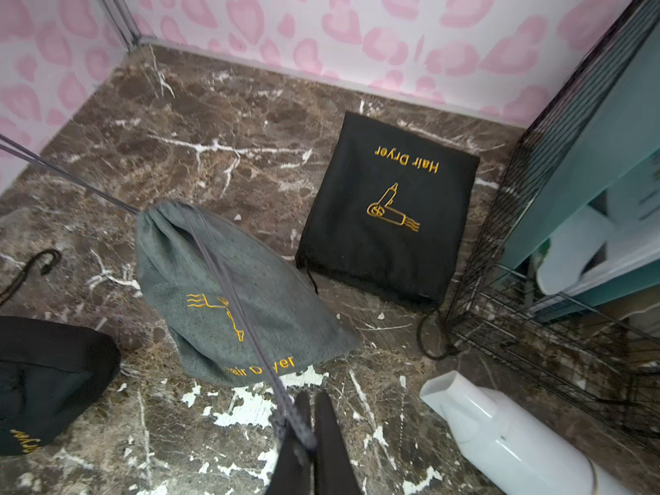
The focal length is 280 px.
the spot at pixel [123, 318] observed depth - 32 cm
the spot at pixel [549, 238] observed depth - 25 cm
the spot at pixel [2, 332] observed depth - 23 cm
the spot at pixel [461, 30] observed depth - 42 cm
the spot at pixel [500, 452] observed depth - 24 cm
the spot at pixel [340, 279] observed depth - 35 cm
